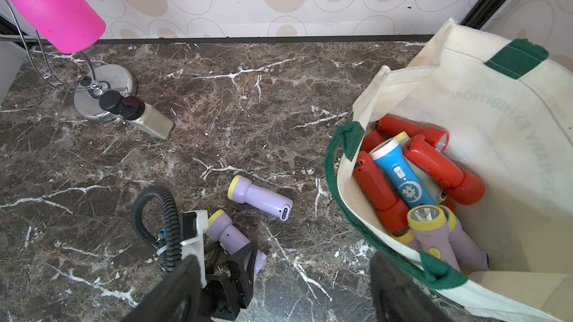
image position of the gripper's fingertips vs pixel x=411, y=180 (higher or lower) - Lower.
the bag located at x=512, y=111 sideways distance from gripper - Right 0.285 metres.
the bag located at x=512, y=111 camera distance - 0.272 metres.
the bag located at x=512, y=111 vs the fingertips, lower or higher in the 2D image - Higher.
